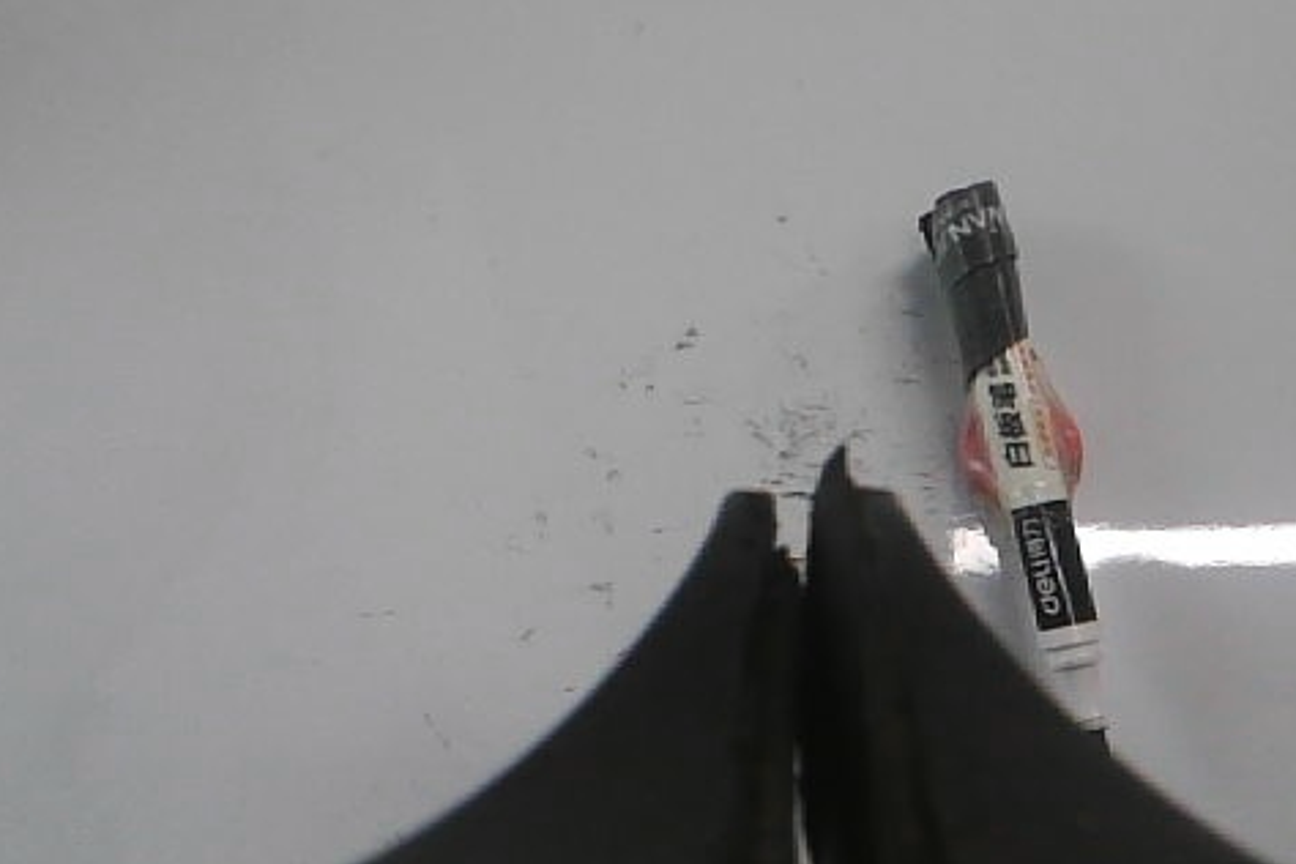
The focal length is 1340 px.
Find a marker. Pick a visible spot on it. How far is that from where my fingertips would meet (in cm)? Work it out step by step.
Where the fingertips would meet: pixel (811, 669), depth ~ 11.6 cm
Marker: pixel (1018, 436), depth ~ 31.7 cm
Ahead = object depth - fingertip depth = 31.7 - 11.6 = 20.1 cm
Right of the fingertips ~ 4.8 cm
Down from the fingertips ~ 0.2 cm
Straight-line distance = sqrt(ahead**2 + right**2 + down**2) = sqrt(20.1**2 + 4.8**2 + 0.2**2) = 20.7 cm
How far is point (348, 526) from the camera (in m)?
0.343
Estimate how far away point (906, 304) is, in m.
0.353
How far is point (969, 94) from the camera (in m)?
0.366
